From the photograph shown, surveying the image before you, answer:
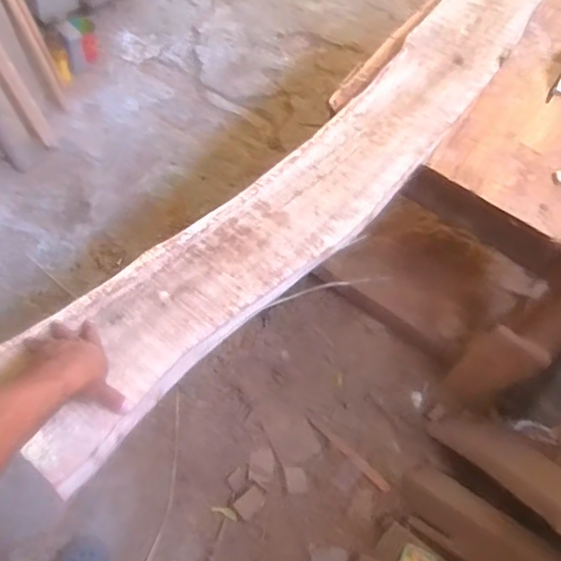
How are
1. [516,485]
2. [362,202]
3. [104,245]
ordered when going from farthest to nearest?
[104,245] > [516,485] > [362,202]

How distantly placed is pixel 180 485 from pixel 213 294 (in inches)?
31.77

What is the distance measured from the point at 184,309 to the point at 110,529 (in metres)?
0.85

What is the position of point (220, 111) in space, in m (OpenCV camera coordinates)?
(-0.232, -0.647, 2.181)

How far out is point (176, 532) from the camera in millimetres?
1407

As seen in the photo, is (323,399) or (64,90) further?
(64,90)

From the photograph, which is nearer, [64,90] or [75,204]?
[75,204]

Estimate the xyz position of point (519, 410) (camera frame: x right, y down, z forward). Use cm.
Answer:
(56.0, 30.5, 142.4)

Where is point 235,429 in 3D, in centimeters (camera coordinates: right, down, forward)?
(-12.0, 39.0, 154.2)

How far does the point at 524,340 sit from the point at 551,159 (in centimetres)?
42.3

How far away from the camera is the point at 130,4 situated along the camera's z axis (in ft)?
7.71

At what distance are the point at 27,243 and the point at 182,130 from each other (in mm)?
682

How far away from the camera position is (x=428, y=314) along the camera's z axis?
5.347ft

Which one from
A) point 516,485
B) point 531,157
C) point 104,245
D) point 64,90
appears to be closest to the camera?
point 531,157

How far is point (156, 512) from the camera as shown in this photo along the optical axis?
1.42 meters

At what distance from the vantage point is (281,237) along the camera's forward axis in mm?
912

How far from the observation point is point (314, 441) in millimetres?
1553

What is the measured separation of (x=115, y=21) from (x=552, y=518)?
2201mm

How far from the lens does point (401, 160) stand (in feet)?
3.44

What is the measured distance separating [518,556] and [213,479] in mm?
707

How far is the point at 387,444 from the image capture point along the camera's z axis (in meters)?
1.56

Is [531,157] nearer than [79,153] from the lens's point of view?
Yes

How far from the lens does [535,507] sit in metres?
1.33
